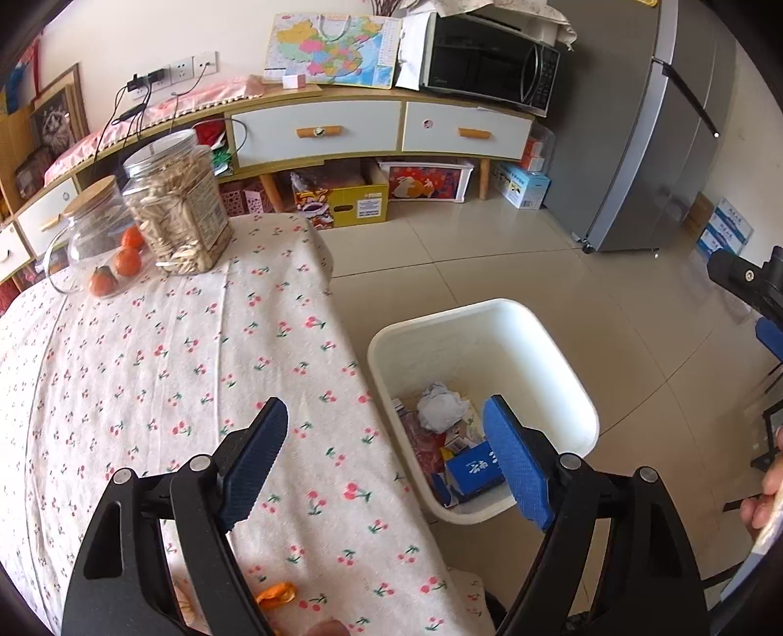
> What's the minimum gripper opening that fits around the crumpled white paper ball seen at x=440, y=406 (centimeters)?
7 cm
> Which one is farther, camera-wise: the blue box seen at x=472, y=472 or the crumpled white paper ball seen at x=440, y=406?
the crumpled white paper ball
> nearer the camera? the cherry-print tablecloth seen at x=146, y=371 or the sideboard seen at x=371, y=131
the cherry-print tablecloth
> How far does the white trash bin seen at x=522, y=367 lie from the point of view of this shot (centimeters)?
39 cm
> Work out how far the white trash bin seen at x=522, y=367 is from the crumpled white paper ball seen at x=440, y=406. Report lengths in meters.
0.13 m
